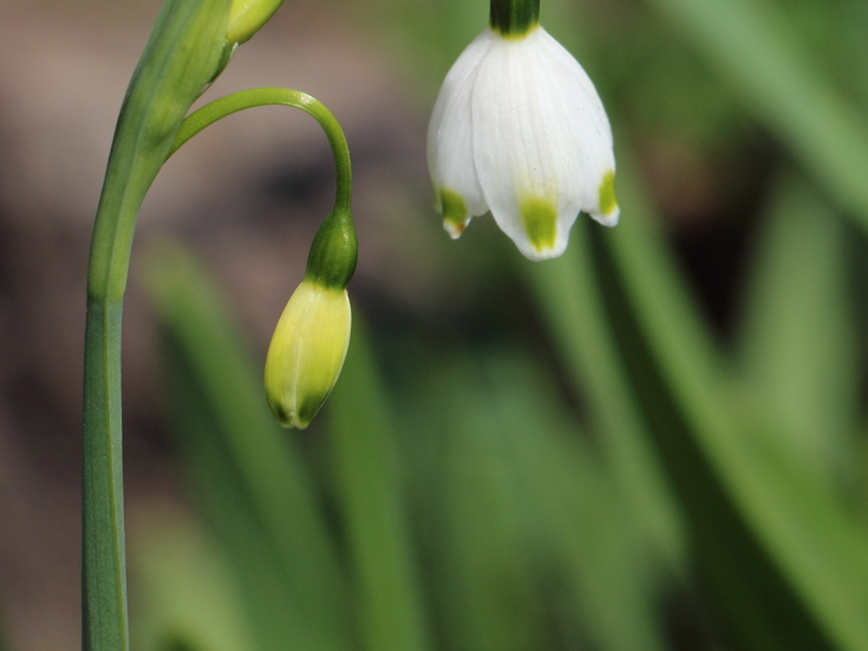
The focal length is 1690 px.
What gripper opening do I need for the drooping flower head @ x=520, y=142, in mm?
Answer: 15 millimetres
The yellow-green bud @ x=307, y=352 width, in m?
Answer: 0.006 metres
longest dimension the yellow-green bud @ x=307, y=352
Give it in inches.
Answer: 0.4 inches
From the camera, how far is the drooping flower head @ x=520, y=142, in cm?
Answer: 13.6 centimetres
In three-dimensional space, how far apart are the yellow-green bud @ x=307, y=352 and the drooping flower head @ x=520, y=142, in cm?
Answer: 2.4 centimetres
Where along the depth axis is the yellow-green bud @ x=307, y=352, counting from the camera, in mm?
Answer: 133 millimetres
